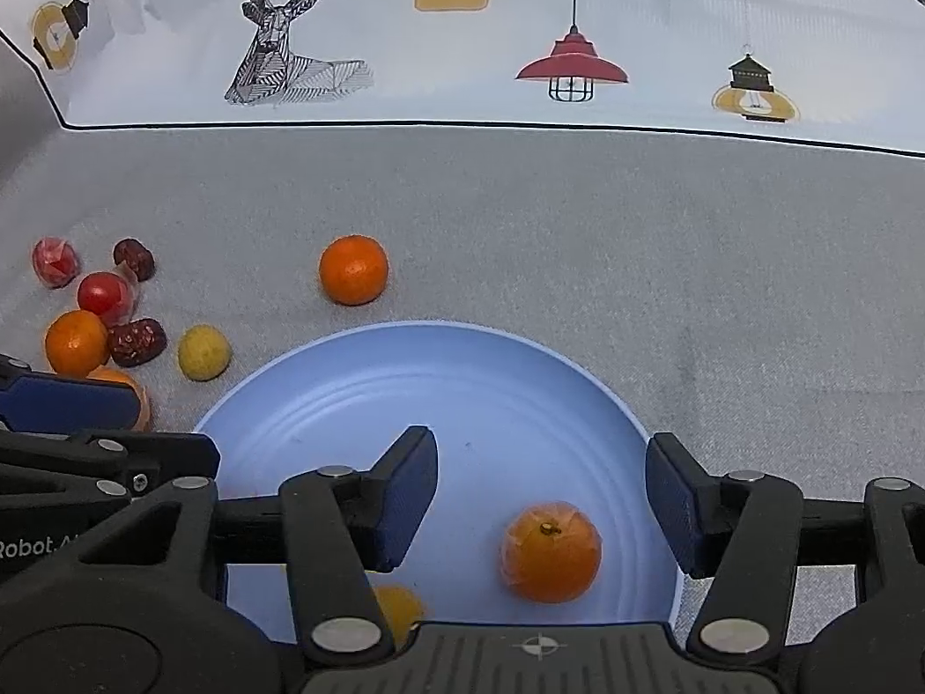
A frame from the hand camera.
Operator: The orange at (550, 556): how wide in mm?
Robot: About 34 mm
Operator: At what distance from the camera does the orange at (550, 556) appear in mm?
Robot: About 203 mm
